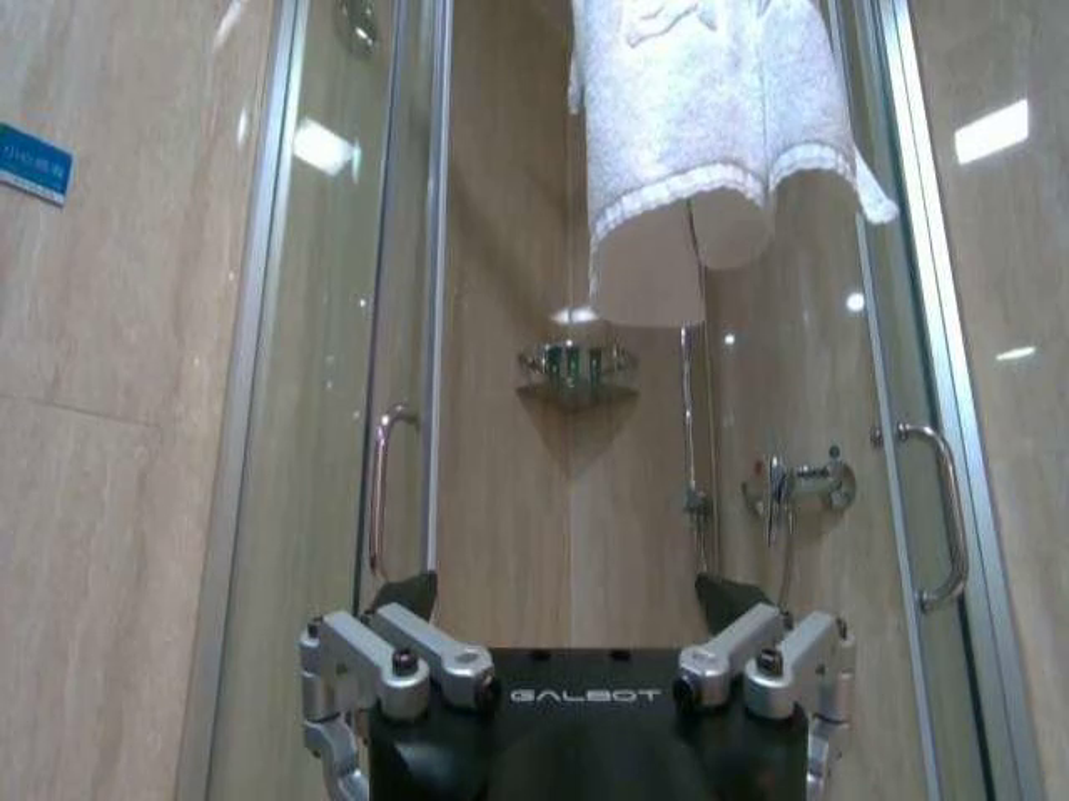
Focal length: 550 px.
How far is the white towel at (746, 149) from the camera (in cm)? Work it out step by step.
True size ~ 19.3 cm
Edge pixels: (589, 166), (853, 138)
Apparent size = sqrt((853 - 589)**2 + (166 - 138)**2) = 265 px
Depth = focal length * true size / apparent size = 550 * 19.3 / 265 = 40.1 cm
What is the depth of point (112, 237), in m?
0.77
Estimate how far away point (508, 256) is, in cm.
141.6
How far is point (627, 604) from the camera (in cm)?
130.4
